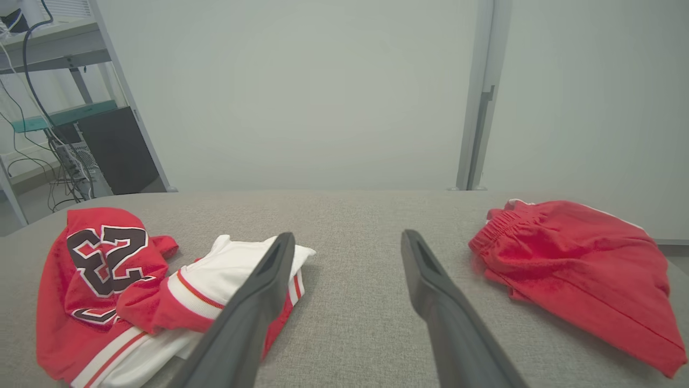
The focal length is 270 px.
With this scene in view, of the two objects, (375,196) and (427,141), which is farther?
(427,141)

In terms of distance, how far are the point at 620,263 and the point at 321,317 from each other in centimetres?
26.4

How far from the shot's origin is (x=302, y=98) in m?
0.723

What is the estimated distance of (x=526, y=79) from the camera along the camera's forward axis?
629 mm

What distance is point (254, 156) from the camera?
82.4 centimetres

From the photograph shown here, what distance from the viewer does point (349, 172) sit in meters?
0.801

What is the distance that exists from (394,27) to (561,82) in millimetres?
417

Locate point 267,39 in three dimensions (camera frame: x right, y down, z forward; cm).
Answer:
(-19.3, -38.9, 66.8)

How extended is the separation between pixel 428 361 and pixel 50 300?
33.6cm

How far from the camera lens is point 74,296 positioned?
24.0 centimetres

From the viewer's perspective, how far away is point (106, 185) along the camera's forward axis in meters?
1.175

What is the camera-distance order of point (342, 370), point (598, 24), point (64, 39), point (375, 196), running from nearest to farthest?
point (342, 370), point (375, 196), point (598, 24), point (64, 39)

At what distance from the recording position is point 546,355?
0.646 feet

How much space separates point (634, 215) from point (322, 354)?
0.999 m

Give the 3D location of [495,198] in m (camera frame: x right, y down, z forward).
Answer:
(0.234, 0.007, 0.410)

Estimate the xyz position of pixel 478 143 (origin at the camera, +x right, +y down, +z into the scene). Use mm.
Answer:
(361, -133, 712)

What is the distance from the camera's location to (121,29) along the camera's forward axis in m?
0.699

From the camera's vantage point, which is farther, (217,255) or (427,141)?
(427,141)

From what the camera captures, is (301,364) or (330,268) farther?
(330,268)

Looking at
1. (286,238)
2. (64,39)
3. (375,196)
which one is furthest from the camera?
(64,39)

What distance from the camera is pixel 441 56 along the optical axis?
632 mm

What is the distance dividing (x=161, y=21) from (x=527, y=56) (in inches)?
36.17

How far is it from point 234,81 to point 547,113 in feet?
2.680
